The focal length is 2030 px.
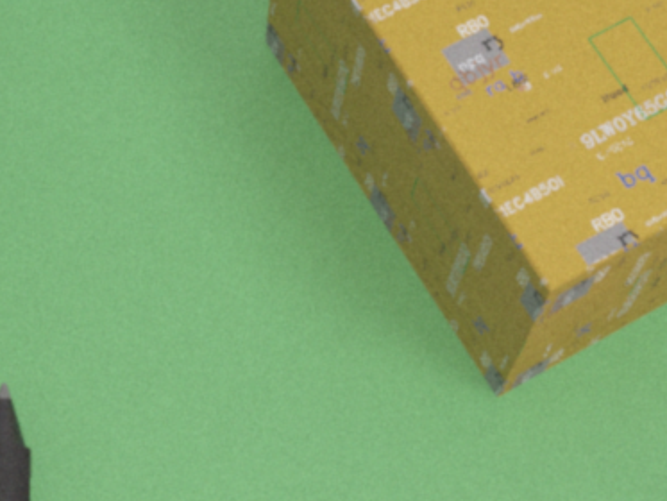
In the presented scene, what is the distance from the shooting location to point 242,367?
1.719ft

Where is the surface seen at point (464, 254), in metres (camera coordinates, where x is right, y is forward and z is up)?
(0.032, 0.496, -0.001)

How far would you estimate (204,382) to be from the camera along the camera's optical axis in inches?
20.54

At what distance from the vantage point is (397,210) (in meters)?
0.525

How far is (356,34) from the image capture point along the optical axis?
1.605 ft

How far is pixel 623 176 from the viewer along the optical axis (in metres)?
0.468

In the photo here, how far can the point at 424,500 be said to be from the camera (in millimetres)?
515

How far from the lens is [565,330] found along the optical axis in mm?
500

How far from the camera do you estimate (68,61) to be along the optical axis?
0.553 meters

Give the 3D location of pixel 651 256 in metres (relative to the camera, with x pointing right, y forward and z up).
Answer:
(0.075, 0.481, -0.001)

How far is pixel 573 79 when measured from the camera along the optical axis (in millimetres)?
476
